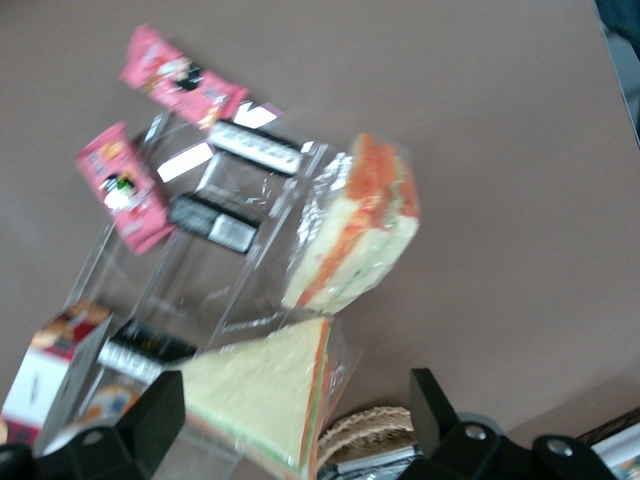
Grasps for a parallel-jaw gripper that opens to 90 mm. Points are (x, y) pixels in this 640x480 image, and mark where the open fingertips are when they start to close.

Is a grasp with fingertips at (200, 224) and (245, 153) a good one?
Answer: No

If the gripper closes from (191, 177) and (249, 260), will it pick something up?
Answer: Yes

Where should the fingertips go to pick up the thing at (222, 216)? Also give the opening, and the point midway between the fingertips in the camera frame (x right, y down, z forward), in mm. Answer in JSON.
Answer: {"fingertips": [[208, 245], [231, 191]], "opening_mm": 54, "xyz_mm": [-95, -20, 349]}

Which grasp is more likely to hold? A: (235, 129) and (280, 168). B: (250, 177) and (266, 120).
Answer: B

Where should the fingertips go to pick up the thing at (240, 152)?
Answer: [[250, 178], [269, 120]]

